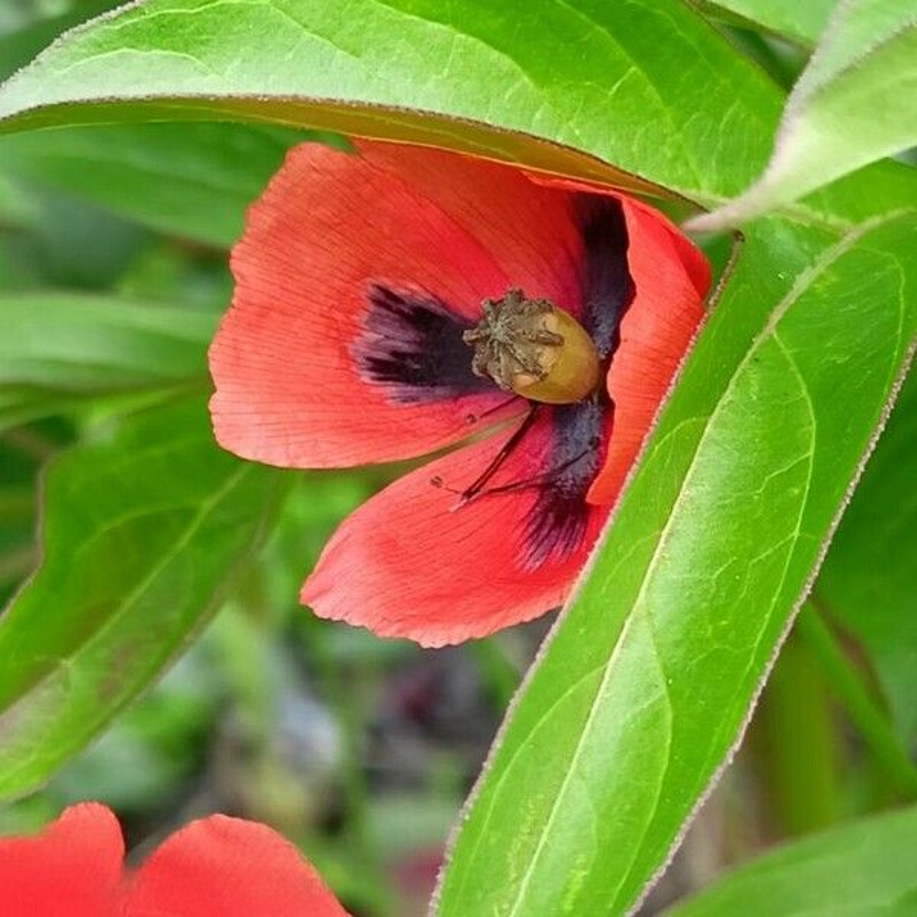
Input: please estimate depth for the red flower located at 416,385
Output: about 31cm
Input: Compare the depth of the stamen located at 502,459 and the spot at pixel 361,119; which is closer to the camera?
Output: the spot at pixel 361,119
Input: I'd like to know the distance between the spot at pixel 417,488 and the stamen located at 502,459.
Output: about 1cm
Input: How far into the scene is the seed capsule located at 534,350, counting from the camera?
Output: about 29cm
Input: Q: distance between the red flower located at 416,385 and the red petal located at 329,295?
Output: about 2cm
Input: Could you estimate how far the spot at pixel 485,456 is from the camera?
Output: about 30cm
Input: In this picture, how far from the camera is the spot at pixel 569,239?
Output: about 30cm
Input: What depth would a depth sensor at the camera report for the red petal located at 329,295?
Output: about 30cm
